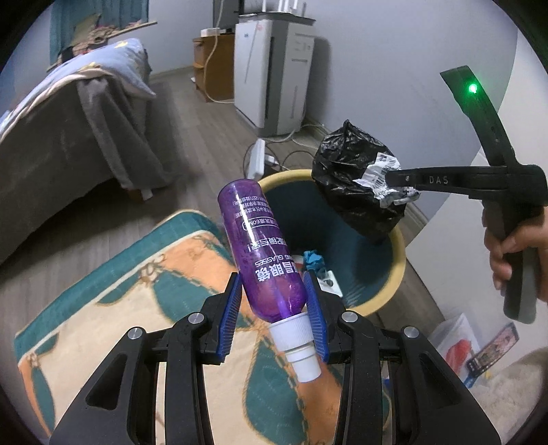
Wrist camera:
How far are the bin located at (394,274) and the purple bottle located at (264,246) from each other?
0.224m
Relative to the camera, is the white cap located at (298,346) farther off than the bin located at (394,274)? Reply YES or NO.
NO
does the camera sit more than 0.25m from the purple bottle located at (264,246)
Reply YES or NO.
NO
The black plastic bag located at (353,185) — depth?
0.222m
Any idea how far the black plastic bag located at (353,185) is from the white cap located at (298,346)?
0.184m
The spot at (435,113) or the spot at (256,218): which one is farther away from the camera?
the spot at (435,113)
what depth is the spot at (317,160) at
0.249m
Work out how far the spot at (172,142) is from the camera's viewpoint.
0.875m
